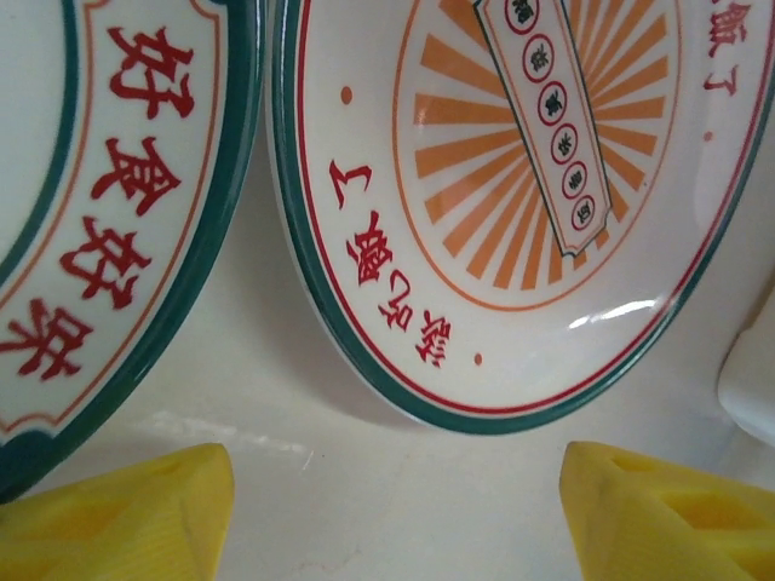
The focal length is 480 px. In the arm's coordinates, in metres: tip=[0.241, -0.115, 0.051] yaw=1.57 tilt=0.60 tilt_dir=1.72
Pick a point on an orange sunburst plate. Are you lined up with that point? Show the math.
Orange sunburst plate: pixel (509, 205)
Where the gripper would land if lowered vertically: (319, 389)
Gap right in the picture ≈ 0.057 m
Gap up in the picture ≈ 0.041 m
Picture right, in the arm's axes = (cos(yaw), sin(yaw)) = (cos(1.57), sin(1.57)) = (0.001, 1.000)
Picture up, in the arm's axes = (-sin(yaw), cos(yaw)) = (-1.000, 0.001)
Move = gap right * picture right + gap up * picture up = 0.057 * (0.001, 1.000) + 0.041 * (-1.000, 0.001) = (-0.041, 0.057) m
New position = tip + move = (0.241, -0.115) + (-0.041, 0.057) = (0.200, -0.058) m
Length of the move = sqrt((-0.041)^2 + 0.057^2) = 0.070 m
Lined up (within 0.02 m)? 0.070 >= 0.02, so no
